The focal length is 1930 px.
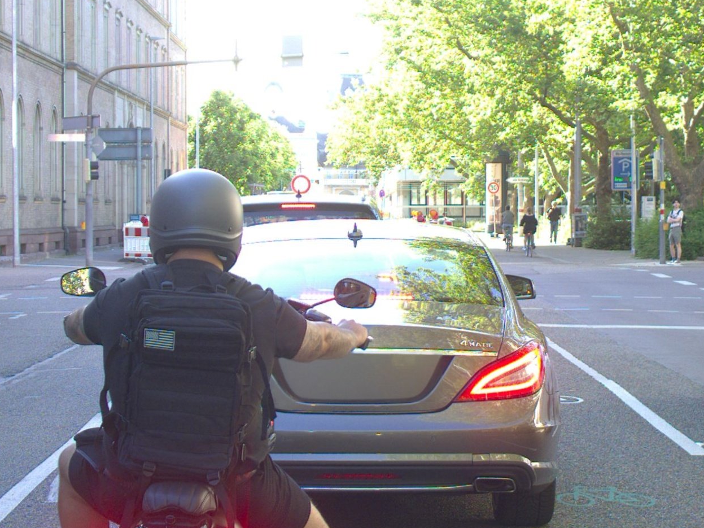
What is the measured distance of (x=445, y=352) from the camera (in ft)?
26.7

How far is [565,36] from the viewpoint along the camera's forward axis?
6905cm

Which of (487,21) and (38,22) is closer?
(38,22)

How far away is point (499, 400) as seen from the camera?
318 inches

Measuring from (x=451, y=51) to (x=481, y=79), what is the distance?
1795 mm

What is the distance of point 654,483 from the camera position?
35.3 feet

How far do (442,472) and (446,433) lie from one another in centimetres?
19

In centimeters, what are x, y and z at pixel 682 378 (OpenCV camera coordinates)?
(298, 103, 1741)

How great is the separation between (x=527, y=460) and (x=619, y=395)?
25.3 feet

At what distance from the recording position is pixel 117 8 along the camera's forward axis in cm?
6736

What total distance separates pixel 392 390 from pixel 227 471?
322 centimetres

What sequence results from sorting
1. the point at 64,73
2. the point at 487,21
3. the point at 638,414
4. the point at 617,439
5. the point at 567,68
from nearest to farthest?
the point at 617,439 < the point at 638,414 < the point at 64,73 < the point at 567,68 < the point at 487,21

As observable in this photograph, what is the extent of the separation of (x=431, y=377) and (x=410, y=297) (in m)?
0.57

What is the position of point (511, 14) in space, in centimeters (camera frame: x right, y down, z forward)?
(575, -892, 6946)

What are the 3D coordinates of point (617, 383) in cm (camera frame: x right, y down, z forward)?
(229, 102, 1666)

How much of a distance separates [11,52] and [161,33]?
1231 inches

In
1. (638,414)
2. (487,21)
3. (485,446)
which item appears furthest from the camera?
(487,21)

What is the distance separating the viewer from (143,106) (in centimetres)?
7397

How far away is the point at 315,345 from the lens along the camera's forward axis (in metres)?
5.28

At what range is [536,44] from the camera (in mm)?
73350

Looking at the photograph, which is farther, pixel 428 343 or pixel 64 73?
pixel 64 73

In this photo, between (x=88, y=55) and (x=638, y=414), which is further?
(x=88, y=55)

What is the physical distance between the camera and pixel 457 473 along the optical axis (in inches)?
317
